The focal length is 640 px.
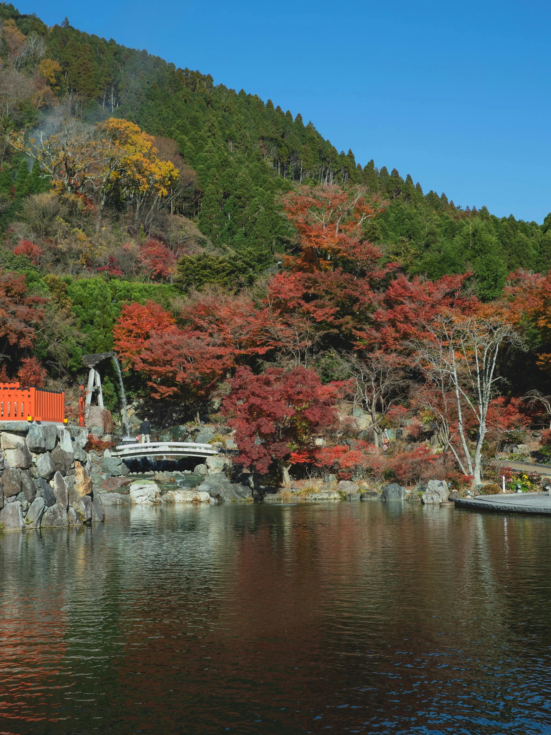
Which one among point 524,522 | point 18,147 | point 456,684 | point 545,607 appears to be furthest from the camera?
point 18,147

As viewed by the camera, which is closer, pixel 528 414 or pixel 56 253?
pixel 528 414

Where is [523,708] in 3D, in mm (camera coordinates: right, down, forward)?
(2624, 3607, 6809)

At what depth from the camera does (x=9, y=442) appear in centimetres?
1822

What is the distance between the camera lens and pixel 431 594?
11.4 meters

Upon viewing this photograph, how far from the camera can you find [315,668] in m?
7.99

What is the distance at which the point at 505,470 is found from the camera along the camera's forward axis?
2841 centimetres

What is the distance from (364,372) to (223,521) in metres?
17.2

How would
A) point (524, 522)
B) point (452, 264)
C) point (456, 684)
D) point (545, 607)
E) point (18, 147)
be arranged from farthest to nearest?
point (18, 147) > point (452, 264) > point (524, 522) > point (545, 607) > point (456, 684)

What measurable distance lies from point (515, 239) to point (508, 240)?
1.15 metres

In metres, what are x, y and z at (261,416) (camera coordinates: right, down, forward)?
(-0.64, 2.25, 29.36)

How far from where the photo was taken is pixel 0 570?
44.7 ft

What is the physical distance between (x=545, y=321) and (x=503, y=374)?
6.32 m

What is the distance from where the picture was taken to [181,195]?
2424 inches

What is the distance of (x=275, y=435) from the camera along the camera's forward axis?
97.7 feet

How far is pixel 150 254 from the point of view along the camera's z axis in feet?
164

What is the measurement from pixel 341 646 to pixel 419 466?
2116 centimetres

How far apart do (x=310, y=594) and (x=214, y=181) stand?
5379 cm

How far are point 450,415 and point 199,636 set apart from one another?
2407 centimetres

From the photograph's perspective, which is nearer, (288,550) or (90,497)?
(288,550)

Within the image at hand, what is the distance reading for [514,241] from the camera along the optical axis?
5169 centimetres

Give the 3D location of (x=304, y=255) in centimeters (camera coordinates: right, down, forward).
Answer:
(179, -699, 4019)

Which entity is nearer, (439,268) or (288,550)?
(288,550)
